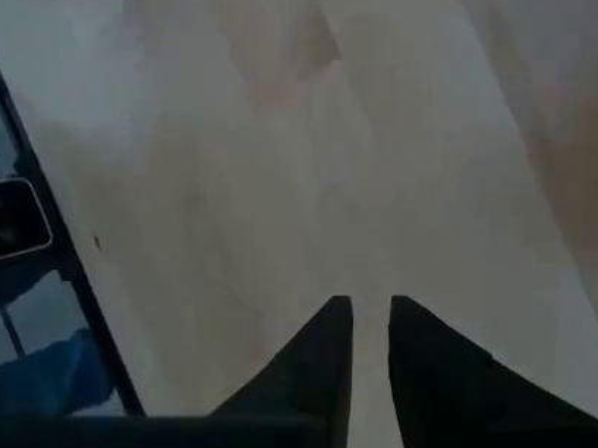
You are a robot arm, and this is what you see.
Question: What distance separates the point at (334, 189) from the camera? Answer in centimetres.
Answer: around 17.5 centimetres

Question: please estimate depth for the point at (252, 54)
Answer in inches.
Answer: around 7.2 inches

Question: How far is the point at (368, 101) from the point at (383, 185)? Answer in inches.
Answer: around 1.1 inches

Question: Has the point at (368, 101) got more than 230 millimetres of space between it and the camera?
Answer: no

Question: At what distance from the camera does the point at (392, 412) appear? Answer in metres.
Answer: around 0.181 metres

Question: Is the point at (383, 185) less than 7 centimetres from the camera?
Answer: no

